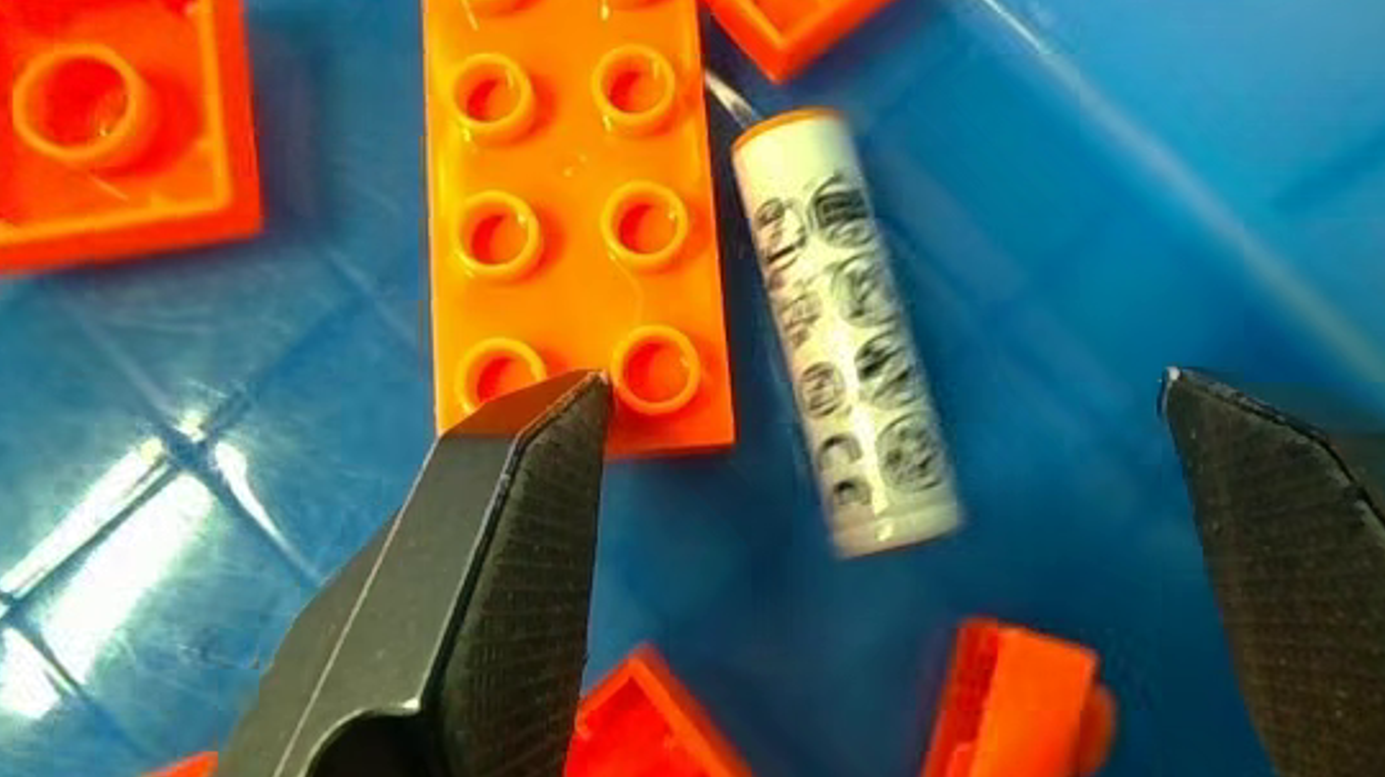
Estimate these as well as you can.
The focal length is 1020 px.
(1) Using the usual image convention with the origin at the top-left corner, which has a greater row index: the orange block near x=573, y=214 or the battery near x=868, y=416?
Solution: the battery
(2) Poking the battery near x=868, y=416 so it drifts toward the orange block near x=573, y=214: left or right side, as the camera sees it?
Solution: right
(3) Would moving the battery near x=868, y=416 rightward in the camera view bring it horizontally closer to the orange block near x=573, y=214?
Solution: no
